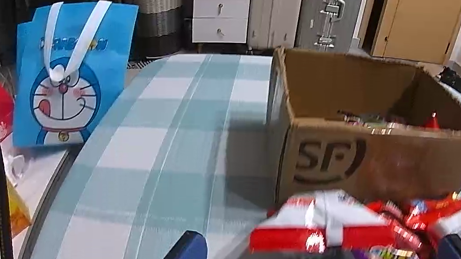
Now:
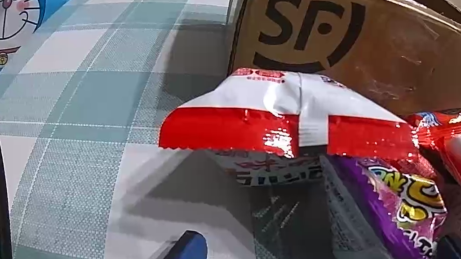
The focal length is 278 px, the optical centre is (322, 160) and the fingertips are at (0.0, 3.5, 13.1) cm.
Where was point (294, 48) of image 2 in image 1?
[320, 170]
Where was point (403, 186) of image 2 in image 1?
out of view
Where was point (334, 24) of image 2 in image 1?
[346, 153]
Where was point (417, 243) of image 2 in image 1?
out of view
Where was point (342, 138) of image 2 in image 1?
[351, 239]
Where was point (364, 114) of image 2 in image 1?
[365, 222]
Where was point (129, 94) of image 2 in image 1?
[200, 192]
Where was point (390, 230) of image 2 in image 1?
out of view
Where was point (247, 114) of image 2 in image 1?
[297, 231]
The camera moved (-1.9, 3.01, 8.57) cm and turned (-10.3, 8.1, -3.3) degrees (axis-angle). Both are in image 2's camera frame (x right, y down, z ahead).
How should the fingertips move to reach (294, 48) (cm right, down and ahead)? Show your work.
Match in image 1: (320, 170)
Lens distortion: too large to triangulate
Depth by eye ≈ 17.4 cm
Right of the camera ≈ -1.9 cm
Down from the camera ≈ -7.5 cm
Offset = (right, down, depth) − fingertips = (-1.9, -7.5, 17.4) − (0.0, 3.5, 13.1) = (-1.9, -11.0, 4.3) cm
Between the fingers? no
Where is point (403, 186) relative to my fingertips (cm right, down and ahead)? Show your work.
Match in image 1: out of view, so can't triangulate
Depth by eye ≈ 12.6 cm
Right of the camera ≈ 3.8 cm
Down from the camera ≈ 1.3 cm
Offset = (right, down, depth) − fingertips = (3.8, 1.3, 12.6) − (0.0, 3.5, 13.1) = (3.8, -2.2, -0.5) cm
Between the fingers? no
